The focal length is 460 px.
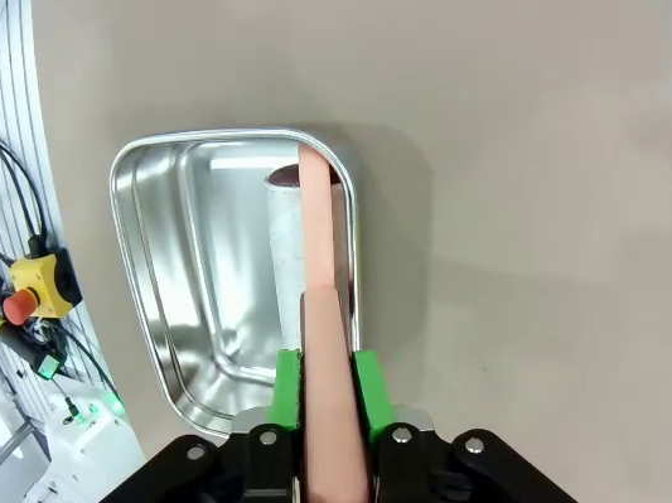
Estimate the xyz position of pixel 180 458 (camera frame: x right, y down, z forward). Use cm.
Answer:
(-3.6, 4.8, 9.5)

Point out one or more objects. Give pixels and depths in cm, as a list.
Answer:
- pan (173, 286): 26.6 cm
- roller (284, 211): 19.8 cm
- handle (317, 237): 16.8 cm

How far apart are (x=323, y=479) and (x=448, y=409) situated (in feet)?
0.66

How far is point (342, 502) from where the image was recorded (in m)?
0.09

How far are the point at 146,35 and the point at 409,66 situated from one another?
0.15m

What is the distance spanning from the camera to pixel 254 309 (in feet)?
0.94

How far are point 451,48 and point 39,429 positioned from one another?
102.2 centimetres

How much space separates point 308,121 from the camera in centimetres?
23.0

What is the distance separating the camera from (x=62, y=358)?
23.97 inches

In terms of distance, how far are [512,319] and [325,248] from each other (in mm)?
132

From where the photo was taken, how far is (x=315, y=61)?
216 mm

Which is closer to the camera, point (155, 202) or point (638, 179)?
point (638, 179)

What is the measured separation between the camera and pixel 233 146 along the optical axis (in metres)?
0.24

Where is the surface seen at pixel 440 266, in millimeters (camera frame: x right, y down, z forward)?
(56, 8, 241)

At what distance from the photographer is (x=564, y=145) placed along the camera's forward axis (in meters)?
0.20

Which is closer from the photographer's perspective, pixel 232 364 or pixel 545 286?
pixel 545 286

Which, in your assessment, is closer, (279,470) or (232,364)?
(279,470)

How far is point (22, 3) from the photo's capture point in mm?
402
